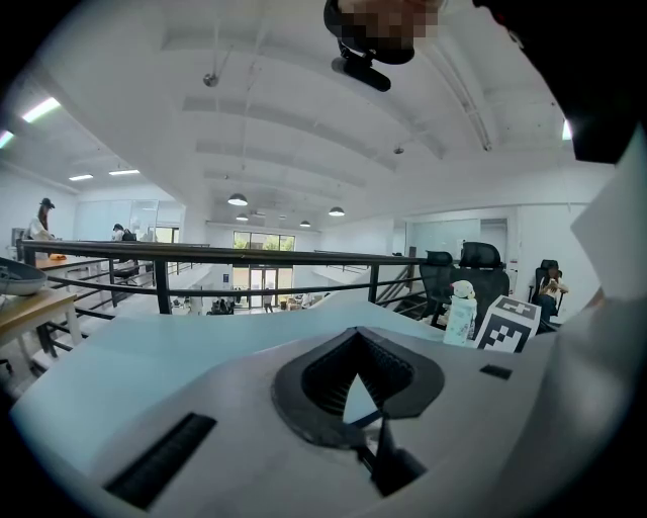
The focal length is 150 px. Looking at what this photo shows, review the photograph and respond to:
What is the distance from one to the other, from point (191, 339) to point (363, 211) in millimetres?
5969

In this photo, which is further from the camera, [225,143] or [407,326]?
[225,143]

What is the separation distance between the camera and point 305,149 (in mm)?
3821

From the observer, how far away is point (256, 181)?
16.736 ft

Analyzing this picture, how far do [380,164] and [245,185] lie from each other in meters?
5.067

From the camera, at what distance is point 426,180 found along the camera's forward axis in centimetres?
377.0

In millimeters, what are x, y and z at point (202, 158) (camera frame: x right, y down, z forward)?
(-3719, -2995, 3565)

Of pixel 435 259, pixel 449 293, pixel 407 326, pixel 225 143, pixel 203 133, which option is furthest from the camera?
pixel 225 143

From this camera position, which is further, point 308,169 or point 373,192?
point 373,192

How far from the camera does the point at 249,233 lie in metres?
6.373

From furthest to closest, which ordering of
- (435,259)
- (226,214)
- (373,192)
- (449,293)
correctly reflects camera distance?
(226,214)
(373,192)
(435,259)
(449,293)

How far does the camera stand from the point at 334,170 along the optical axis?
4.899 meters

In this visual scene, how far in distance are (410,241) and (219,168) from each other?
747.4 centimetres

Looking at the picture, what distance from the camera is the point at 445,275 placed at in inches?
51.72

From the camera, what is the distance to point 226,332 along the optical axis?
43.9 cm

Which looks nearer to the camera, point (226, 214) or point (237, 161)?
point (237, 161)

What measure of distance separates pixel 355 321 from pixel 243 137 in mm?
4750

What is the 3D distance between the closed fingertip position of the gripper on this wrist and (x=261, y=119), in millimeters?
4097

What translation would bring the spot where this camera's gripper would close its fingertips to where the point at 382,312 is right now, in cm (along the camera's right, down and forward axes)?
(31.8, 25.7, 61.8)

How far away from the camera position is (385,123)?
2645 millimetres

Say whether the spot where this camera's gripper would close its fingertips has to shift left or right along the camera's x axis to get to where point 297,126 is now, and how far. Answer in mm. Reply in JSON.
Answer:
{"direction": "left", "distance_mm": 540}

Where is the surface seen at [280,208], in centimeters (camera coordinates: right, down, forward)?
(-189.6, -209.4, 685.6)

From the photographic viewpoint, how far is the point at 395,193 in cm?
461.6

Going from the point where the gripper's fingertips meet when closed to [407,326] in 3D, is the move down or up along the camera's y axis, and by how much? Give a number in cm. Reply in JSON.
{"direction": "down", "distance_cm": 26.0}

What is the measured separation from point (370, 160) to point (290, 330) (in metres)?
4.866

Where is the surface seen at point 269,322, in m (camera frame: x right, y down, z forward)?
(-0.208, 0.281, 0.563)

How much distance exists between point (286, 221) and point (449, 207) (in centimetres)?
630.6
